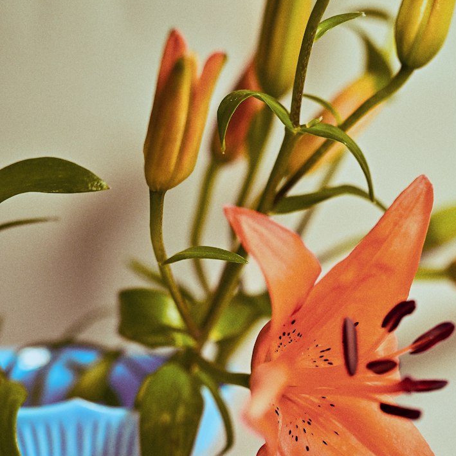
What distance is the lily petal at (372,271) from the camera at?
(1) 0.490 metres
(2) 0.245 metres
(1)
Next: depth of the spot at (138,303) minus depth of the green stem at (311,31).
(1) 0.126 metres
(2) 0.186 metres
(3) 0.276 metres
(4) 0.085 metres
(1)
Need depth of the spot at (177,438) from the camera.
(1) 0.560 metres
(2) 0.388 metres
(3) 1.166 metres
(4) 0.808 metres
(1)
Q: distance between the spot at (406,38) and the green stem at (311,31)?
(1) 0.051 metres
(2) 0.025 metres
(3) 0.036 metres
(1)
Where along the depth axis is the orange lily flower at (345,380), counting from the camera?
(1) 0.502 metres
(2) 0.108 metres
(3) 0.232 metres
(1)
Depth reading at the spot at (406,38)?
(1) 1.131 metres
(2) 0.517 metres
(2)
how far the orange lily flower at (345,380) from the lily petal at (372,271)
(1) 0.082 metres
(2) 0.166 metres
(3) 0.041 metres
(3)
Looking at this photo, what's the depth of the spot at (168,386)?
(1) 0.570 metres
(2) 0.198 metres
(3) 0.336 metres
(1)
